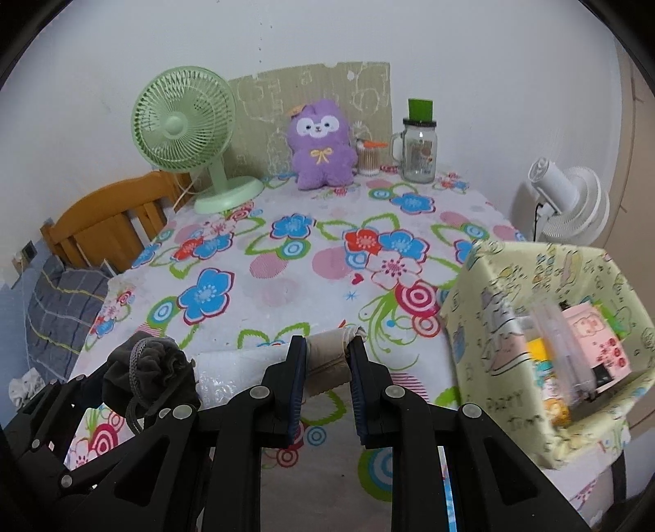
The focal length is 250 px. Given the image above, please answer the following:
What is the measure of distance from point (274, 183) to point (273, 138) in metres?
0.122

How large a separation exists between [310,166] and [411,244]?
0.274 meters

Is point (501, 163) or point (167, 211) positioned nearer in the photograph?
point (501, 163)

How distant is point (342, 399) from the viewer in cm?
18.9

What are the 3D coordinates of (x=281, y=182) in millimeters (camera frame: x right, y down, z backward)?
(-106, -236, -568)

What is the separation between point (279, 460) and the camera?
154 millimetres

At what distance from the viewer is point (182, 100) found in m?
0.291

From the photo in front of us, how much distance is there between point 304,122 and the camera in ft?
1.525

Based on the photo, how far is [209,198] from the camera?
1.657 ft

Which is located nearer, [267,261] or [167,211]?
[267,261]

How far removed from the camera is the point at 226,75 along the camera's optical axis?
42.5cm

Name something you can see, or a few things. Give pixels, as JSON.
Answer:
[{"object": "pale yellow fabric box", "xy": [545, 348]}, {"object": "white fan", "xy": [565, 205]}, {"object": "white padded roll", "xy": [262, 368]}]

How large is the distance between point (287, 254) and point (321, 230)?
0.227 feet

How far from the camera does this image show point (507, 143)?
0.515m

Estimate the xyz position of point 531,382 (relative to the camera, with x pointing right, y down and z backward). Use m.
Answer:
(0.098, 0.048, -0.083)

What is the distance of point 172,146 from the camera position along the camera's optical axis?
345mm

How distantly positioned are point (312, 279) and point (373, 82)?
51.0 cm
